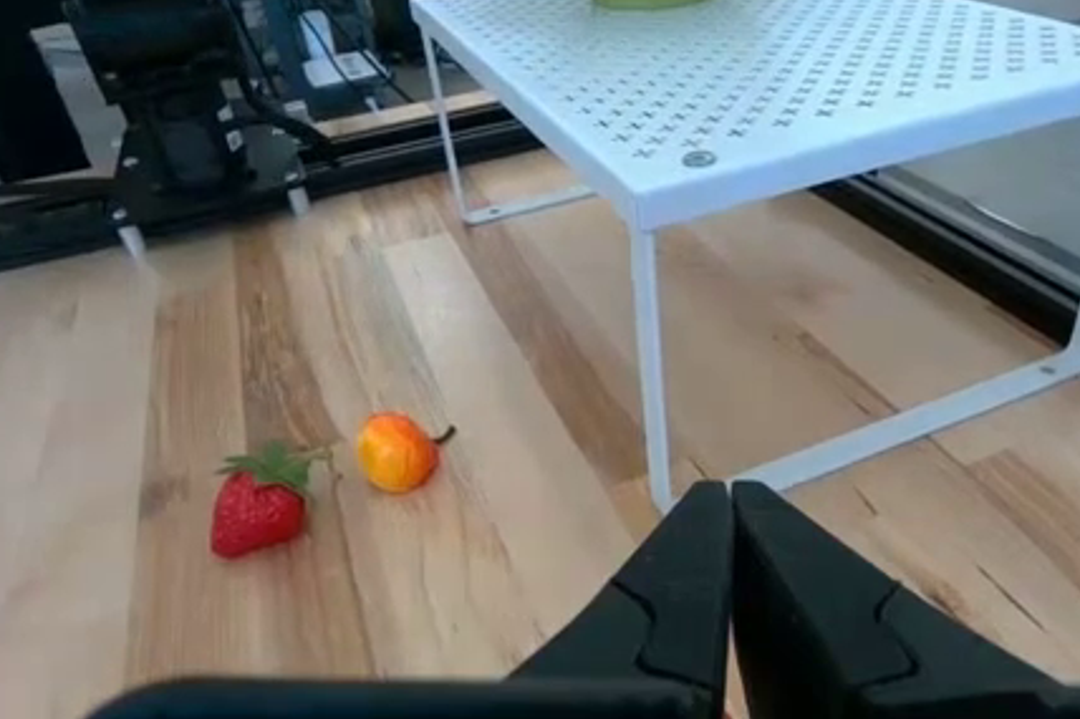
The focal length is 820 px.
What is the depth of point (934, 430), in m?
0.345
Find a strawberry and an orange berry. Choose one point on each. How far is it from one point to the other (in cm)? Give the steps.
Strawberry: pixel (261, 510), depth: about 30.2 cm
Orange berry: pixel (394, 452), depth: about 32.5 cm
Offset across the image: about 4.7 cm
Depth offset = 32.5 - 30.2 = 2.3 cm
Total distance = sqrt(offset across the image^2 + depth offset^2) = sqrt(4.7^2 + 2.3^2) = 5.2 cm
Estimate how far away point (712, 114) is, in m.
0.272
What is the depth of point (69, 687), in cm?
26.8
